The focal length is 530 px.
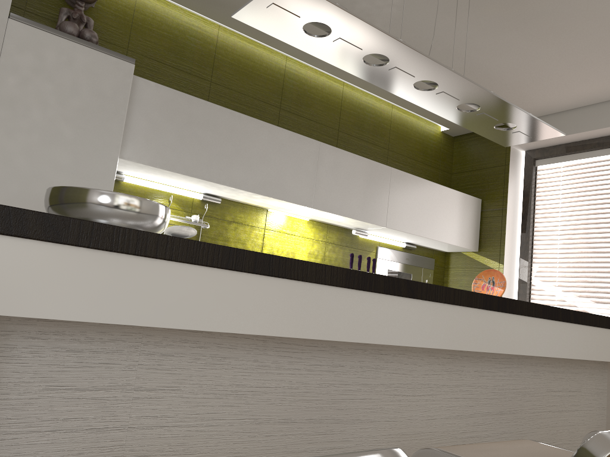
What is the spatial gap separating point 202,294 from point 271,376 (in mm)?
455

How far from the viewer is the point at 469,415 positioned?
6.71 feet

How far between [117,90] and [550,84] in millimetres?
2726

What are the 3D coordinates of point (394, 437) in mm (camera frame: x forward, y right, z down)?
(1796, 305, 712)

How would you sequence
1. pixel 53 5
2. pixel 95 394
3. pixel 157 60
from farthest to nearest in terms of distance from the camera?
pixel 157 60, pixel 53 5, pixel 95 394

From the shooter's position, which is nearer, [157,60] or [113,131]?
[113,131]

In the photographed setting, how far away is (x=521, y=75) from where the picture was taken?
3.43 m

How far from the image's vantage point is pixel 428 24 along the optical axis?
297cm

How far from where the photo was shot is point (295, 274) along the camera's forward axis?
1.33 meters

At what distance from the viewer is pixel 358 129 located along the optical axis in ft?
13.1

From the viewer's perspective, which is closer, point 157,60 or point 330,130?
point 157,60

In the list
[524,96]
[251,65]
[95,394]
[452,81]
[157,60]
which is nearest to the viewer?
[95,394]

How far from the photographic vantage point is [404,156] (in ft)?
14.0

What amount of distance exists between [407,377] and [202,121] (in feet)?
5.70

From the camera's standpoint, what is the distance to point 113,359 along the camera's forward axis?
125 cm

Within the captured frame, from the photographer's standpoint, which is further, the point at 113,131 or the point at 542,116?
the point at 542,116

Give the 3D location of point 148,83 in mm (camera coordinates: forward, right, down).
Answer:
(2671, -791, -736)

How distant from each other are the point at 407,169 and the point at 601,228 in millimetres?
1459

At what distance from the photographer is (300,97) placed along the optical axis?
367cm

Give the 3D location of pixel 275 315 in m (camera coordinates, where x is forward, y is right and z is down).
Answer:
(1.29, -0.07, 0.21)

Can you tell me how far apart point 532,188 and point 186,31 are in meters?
2.84

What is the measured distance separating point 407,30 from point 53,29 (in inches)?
73.6

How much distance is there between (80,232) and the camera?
102 centimetres
